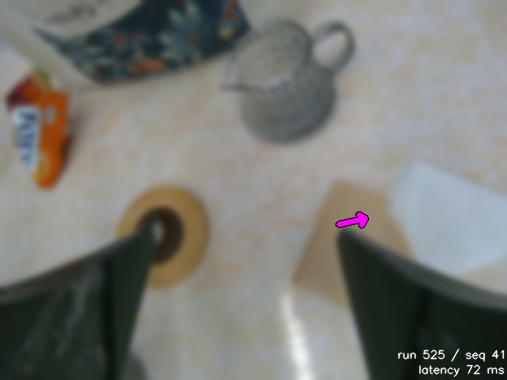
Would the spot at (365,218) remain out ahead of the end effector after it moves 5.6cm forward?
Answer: yep
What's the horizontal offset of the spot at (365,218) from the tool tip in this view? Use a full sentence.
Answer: I need to move sideways to line up with the spot at (365,218), and the move is 11.3cm to the right.
